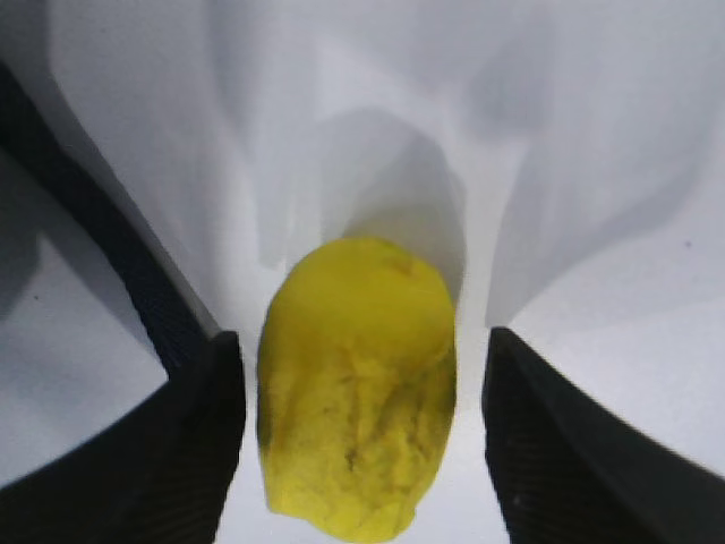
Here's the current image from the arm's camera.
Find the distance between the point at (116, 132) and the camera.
14.4 cm
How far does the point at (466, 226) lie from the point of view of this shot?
13.0 cm
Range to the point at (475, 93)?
11.8 cm
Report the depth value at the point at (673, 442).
13.8 cm
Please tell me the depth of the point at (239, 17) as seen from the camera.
12.5 cm
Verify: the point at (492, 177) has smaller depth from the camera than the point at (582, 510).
no
